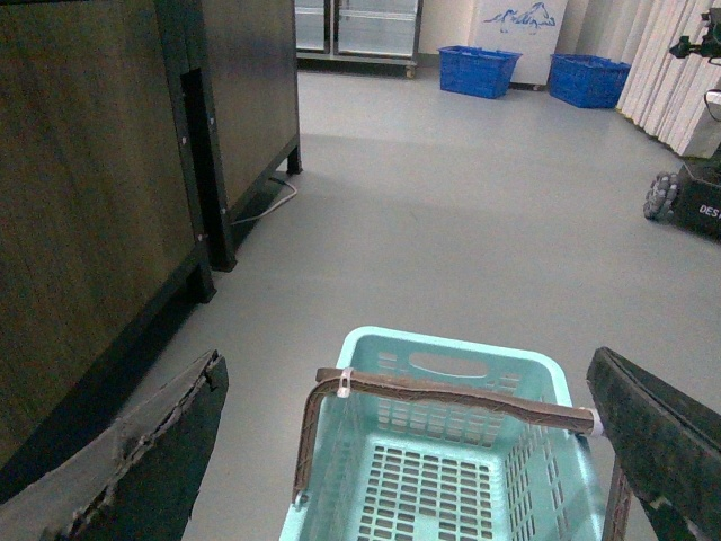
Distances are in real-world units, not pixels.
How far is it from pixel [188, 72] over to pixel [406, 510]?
Estimated: 81.0 cm.
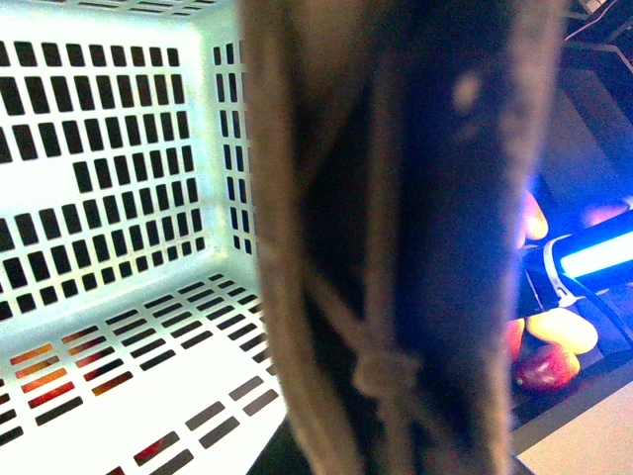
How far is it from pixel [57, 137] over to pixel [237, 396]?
Estimated: 19.7 cm.
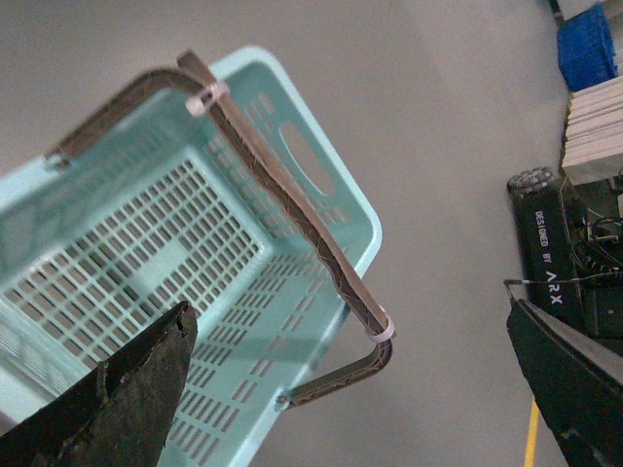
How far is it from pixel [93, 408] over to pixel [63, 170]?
Estimated: 26.2 cm.
